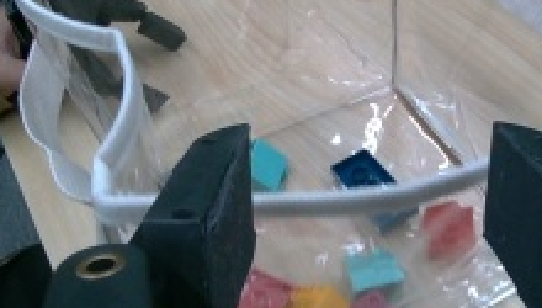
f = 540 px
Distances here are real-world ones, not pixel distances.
Question: Point (291, 200) and point (163, 205): distance? Answer in a sentence.
Answer: It comes to 2.8 inches.

Question: From where this photo was taken, how far away is point (57, 257)? Tell me briefly.
Answer: 15.5 inches.

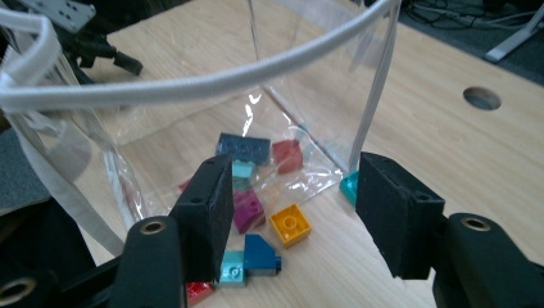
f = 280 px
Question: Point (170, 167) and point (75, 73): distance? Answer in a sentence.
Answer: It comes to 7.0 inches.

Question: From where this photo was taken, how far away is point (235, 53)? Tell me briefly.
Answer: 18.9 inches.

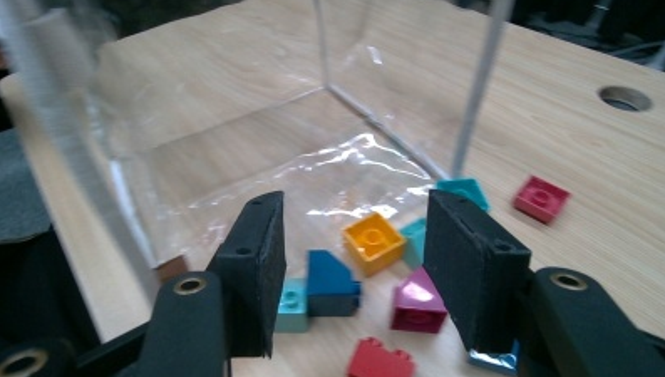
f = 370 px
Question: Point (166, 297) and point (221, 260): distance? Answer in a sentence.
Answer: It comes to 0.5 inches.

Question: From where this photo was taken, how far away is point (221, 260)? Tell me briefly.
Answer: 2.8 inches.

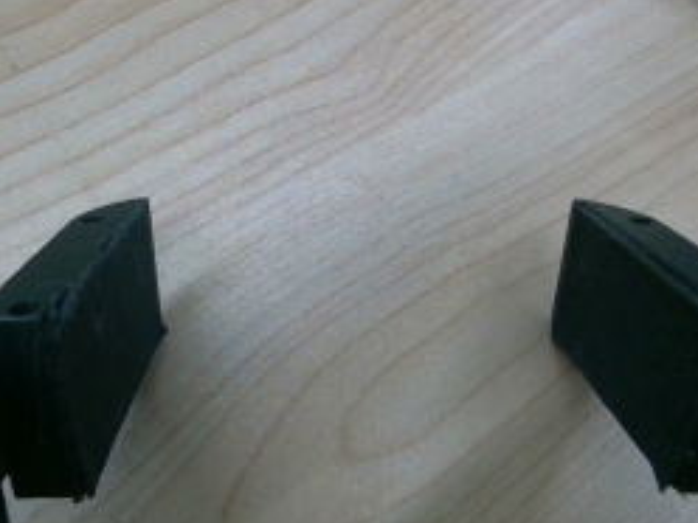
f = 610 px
Question: Point (398, 333) and point (488, 105): distance? Answer in a sentence.
Answer: It comes to 2.1 inches.

Question: From where this photo was taken, how far away is point (510, 21)? Tell me briefly.
Answer: 5.5 inches.

